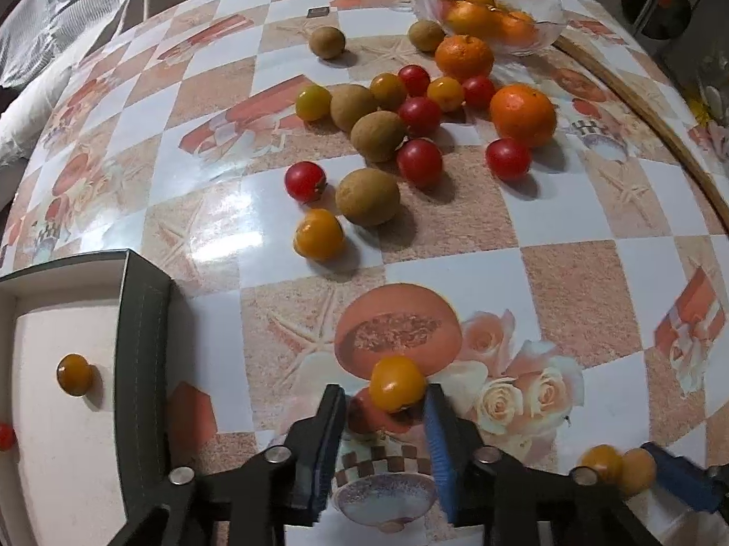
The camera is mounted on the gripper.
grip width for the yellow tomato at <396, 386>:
2.1 cm
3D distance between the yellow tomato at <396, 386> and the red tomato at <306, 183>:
9.4 cm
